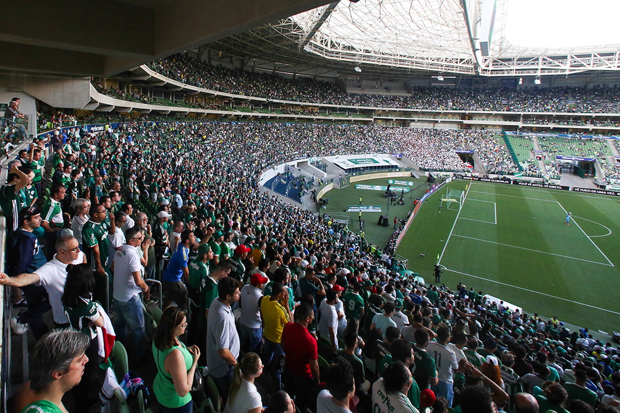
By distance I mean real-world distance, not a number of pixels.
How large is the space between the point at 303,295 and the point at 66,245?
8.50 feet

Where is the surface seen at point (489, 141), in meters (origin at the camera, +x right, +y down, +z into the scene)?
(28.26, -10.25, 53.39)

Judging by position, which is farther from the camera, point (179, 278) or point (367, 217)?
point (367, 217)

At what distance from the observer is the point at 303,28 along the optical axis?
29056 millimetres

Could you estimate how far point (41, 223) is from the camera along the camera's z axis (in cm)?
485

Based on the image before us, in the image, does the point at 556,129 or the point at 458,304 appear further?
the point at 556,129

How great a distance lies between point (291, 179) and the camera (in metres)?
31.8

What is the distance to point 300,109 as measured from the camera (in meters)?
53.6

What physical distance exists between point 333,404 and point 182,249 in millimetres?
3180

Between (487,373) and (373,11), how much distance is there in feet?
118

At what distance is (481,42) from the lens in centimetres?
3184

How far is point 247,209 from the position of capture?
48.8ft

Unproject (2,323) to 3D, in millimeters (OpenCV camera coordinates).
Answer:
(-2434, 922, 2913)

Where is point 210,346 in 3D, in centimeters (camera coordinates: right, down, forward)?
(-94, 133, 341)

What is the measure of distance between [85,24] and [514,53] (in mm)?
59186

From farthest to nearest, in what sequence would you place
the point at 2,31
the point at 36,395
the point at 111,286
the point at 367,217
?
the point at 367,217 → the point at 111,286 → the point at 2,31 → the point at 36,395

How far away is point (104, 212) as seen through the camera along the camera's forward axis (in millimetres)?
4767

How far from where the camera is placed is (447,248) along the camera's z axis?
66.7 ft

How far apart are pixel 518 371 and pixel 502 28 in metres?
44.2

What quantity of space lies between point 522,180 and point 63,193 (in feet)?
154

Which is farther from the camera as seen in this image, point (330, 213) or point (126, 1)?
point (330, 213)

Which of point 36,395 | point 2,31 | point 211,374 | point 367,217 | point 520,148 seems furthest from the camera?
point 520,148

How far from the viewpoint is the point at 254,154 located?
32.7 meters
